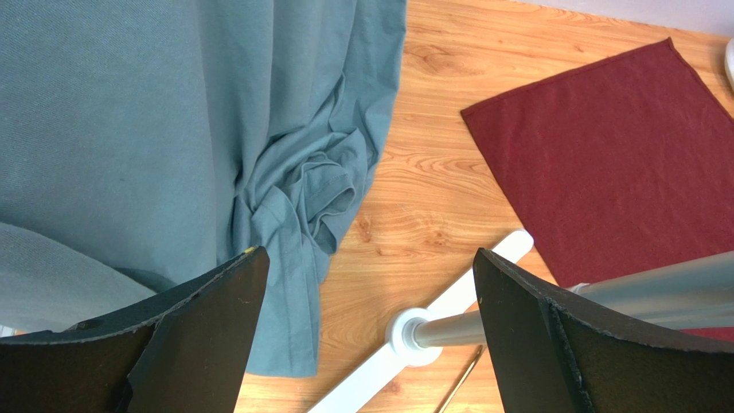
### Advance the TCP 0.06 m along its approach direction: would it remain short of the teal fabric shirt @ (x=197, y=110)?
yes

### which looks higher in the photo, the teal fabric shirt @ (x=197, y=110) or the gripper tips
the teal fabric shirt @ (x=197, y=110)

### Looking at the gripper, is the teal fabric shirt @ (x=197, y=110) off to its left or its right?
left

